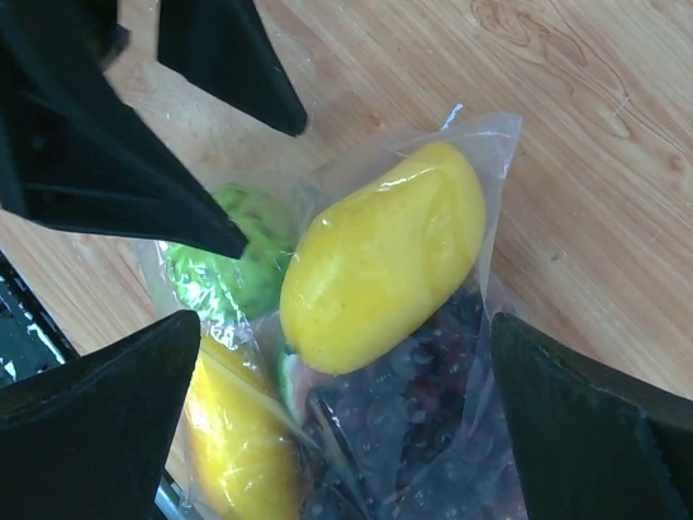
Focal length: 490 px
the yellow oval fruit left/right from fingers (cm; positive means left): -1.6
hand lateral shift for the bag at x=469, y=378 (cm; use signs: + is left): -5.2
camera-to-yellow oval fruit distance (cm): 20.8
